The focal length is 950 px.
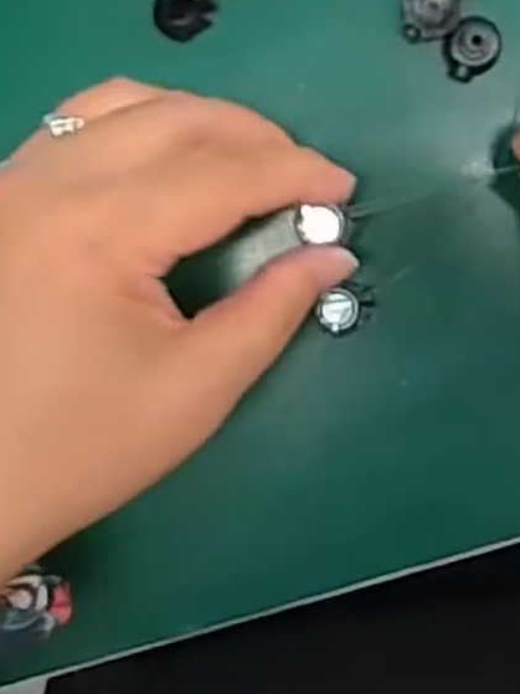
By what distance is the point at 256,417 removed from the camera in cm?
30.7

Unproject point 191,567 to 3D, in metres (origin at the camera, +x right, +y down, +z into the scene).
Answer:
(-0.021, 0.069, 0.303)

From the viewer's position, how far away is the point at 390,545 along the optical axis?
31.6 cm

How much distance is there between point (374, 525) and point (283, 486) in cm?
3.4

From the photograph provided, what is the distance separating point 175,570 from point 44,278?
5.18 inches

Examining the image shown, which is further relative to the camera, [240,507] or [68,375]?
[240,507]

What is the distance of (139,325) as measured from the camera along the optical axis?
0.700 ft

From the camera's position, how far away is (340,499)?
1.032 feet

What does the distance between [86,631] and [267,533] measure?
6.2cm

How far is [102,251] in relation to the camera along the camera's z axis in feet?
0.655

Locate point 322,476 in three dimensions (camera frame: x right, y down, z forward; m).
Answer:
(0.021, 0.042, 0.313)

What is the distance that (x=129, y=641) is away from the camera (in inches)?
11.61

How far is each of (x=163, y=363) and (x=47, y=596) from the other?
0.258ft

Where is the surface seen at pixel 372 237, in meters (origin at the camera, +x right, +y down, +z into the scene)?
(0.036, -0.034, 0.297)

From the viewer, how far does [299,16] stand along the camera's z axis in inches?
10.80

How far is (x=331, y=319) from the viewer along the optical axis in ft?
0.899

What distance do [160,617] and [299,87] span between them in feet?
0.547

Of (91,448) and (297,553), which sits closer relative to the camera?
(91,448)

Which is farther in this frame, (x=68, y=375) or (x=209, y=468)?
(x=209, y=468)

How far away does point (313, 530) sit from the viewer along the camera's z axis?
31.3cm

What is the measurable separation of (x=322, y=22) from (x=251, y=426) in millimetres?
126
